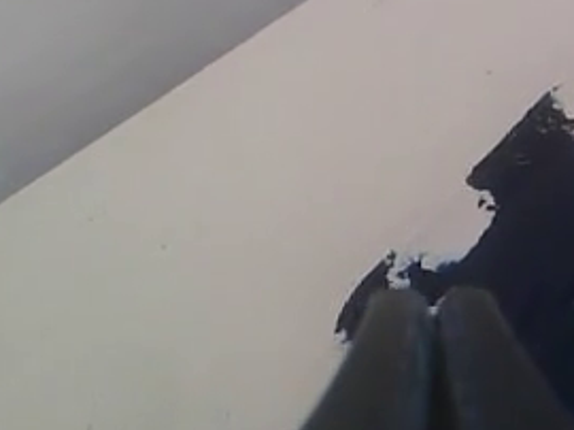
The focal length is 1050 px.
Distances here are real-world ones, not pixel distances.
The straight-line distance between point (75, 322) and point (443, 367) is 69.8 cm.
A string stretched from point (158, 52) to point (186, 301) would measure 30.5 cm.
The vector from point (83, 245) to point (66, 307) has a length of 4.7 cm.
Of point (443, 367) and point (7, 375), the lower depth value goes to point (443, 367).
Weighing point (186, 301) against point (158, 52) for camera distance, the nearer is point (186, 301).
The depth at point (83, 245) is 81.1 cm.
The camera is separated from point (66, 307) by 79.5 cm.
